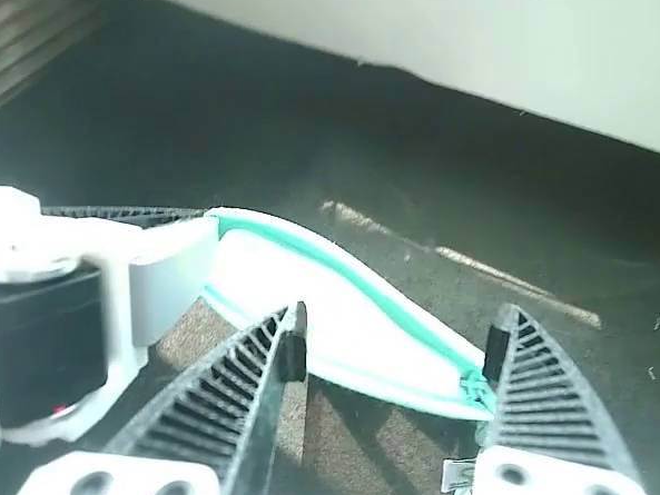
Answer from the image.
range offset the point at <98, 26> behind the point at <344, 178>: 200 mm.
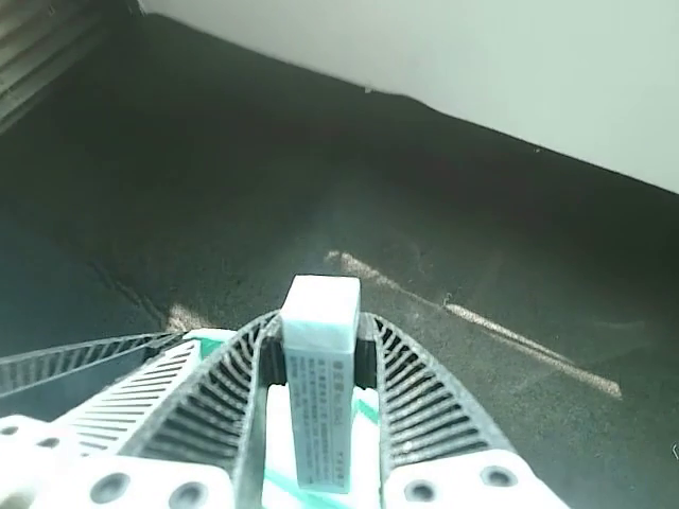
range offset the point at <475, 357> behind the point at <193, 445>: 269 mm.
